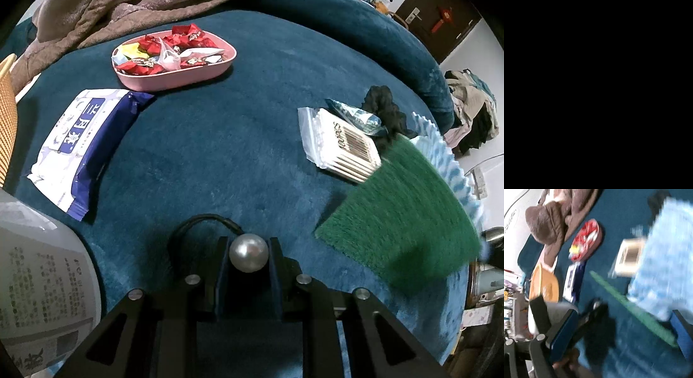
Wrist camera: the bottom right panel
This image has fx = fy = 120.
### Which object lies further away from the lens, the point at column 572, row 249 or the point at column 540, row 231?
The point at column 540, row 231

### The point at column 640, row 334 to the point at column 540, row 231, how far? (in cm)
Roughly 61.3 centimeters

### Depth of the point at column 553, row 254 from the viewer? (in cm)
Roughly 65.0 centimeters

### The point at column 613, row 211 farther than the point at column 622, row 276 by? (in cm)
Roughly 8.4 centimeters

